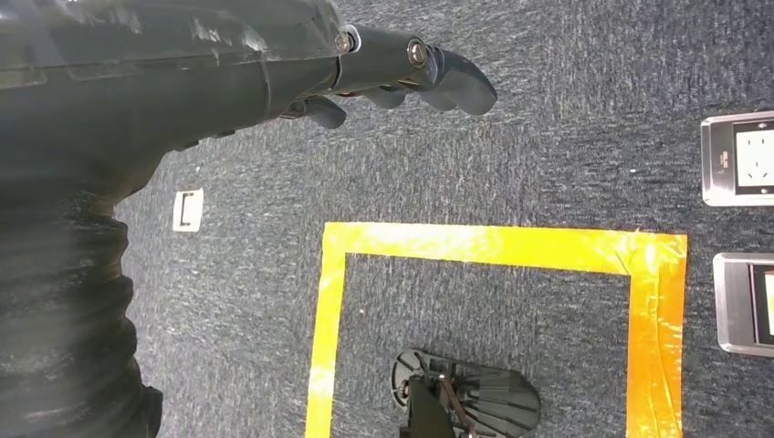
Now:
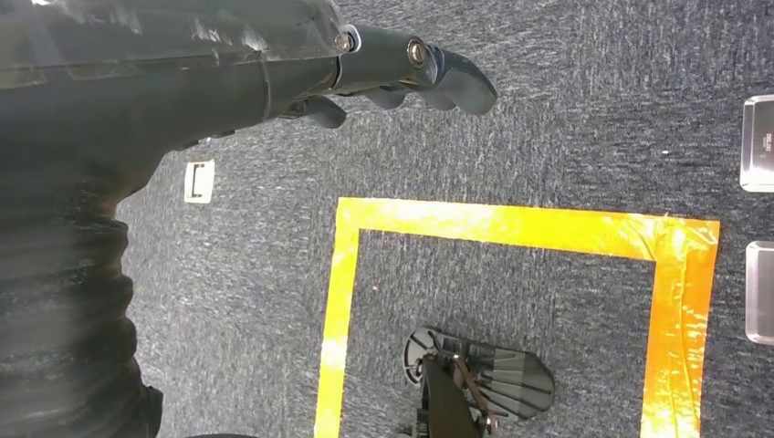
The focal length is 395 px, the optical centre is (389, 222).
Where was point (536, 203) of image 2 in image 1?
[514, 223]
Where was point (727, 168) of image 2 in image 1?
[690, 184]
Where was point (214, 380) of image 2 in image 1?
[201, 413]
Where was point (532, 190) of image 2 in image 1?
[511, 210]
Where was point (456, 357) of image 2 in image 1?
[442, 377]
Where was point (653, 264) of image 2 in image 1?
[628, 278]
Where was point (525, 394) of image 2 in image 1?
[511, 413]
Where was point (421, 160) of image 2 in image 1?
[404, 184]
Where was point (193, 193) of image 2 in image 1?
[182, 222]
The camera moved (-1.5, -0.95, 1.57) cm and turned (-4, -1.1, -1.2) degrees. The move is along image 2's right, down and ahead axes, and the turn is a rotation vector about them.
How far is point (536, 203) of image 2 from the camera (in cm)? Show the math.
In image 1: (514, 223)
Lens distortion: small
With the camera's turn undone = (514, 223) rotated by (4, 1.1, 1.2) degrees = (523, 198)
Disparity in x = 523 - 536 = -13 px
Pixels from centre = 523 - 389 = 134 px
Depth = (focal length × move right - pixels from centre × move ahead) / disparity = (395 × (-1.5) - 134 × 1.57) / (-13) = (-592.5 - 210.38) / (-13) = -802.88 / (-13) = 61.8 cm
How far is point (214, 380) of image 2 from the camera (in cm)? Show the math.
In image 1: (201, 413)
Lens distortion: small
With the camera's turn undone = (201, 413) rotated by (4, 1.1, 1.2) degrees = (212, 375)
Disparity in y = 375 - 380 = -5 px, too small to triangulate
Depth ≈ 102.8 cm
